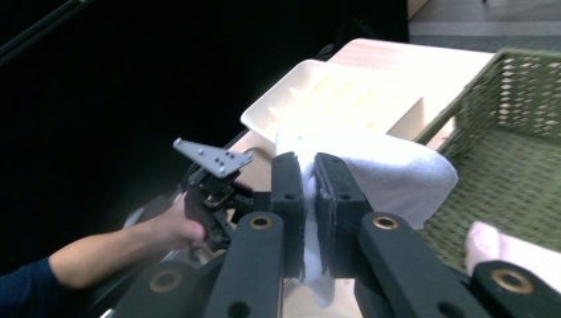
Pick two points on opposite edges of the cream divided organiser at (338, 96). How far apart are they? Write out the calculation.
Actual size ≈ 32.2 cm
Edges: (244, 112), (419, 93)
Apparent size = √((419 − 244)² + (112 − 93)²) = 176 px
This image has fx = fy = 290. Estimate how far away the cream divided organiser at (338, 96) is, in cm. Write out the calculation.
Depth = focal length × actual size / apparent size = 290 × 32.2 / 176 = 53.1 cm
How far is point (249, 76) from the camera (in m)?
1.489
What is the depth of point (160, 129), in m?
1.325
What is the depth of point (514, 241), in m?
0.292
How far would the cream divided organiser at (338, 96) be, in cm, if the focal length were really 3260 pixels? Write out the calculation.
Depth = focal length × actual size / apparent size = 3260 × 32.2 / 176 = 596.4 cm
